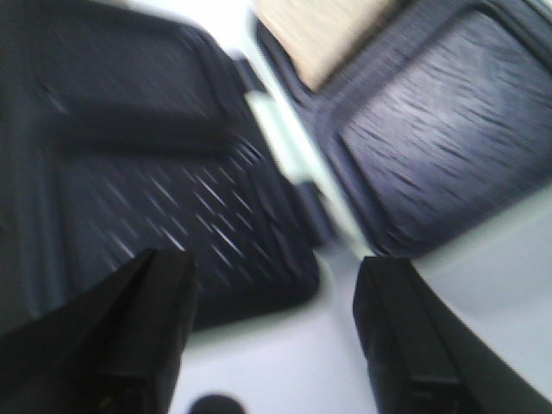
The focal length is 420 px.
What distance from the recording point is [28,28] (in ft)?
0.853

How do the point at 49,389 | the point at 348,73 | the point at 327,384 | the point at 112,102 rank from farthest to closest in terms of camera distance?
1. the point at 327,384
2. the point at 348,73
3. the point at 112,102
4. the point at 49,389

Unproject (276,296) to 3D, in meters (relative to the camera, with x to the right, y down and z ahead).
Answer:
(0.000, 0.056, 0.218)

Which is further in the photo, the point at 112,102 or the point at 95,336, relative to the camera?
the point at 112,102

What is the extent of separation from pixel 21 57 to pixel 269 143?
0.153 meters

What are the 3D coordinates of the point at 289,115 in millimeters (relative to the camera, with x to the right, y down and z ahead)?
(9, -51, 299)

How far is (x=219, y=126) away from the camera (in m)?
0.270

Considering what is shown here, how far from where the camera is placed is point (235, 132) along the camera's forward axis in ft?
0.894

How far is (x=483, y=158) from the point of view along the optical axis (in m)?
0.211

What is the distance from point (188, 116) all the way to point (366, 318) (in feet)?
0.636

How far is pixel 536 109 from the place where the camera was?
19.8 centimetres

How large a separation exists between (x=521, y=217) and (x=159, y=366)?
17.8 centimetres

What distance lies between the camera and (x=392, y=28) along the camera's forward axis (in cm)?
25.4

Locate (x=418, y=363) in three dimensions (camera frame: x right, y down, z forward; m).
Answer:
(0.025, 0.031, 0.076)

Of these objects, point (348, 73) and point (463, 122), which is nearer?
point (463, 122)

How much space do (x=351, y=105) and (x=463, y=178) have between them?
8.4 cm

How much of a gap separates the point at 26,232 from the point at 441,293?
0.766ft

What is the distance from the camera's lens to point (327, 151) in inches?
10.79

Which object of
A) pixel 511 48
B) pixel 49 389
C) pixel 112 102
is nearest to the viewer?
pixel 49 389

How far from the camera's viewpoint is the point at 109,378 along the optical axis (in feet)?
0.239

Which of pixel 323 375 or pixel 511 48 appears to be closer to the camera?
pixel 511 48

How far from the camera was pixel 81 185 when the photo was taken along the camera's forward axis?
21.6 centimetres

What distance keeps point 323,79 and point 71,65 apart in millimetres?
156
